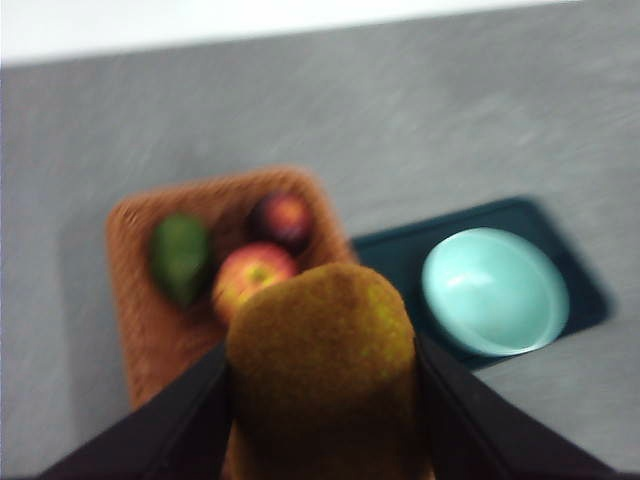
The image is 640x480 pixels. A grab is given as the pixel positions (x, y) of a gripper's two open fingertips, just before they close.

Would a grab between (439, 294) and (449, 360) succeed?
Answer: No

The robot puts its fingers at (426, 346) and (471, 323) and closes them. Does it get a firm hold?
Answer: Yes

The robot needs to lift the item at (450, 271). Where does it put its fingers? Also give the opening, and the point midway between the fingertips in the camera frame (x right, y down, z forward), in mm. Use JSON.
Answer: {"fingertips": [[417, 342], [469, 310]], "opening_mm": 67, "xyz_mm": [113, 83, 440]}

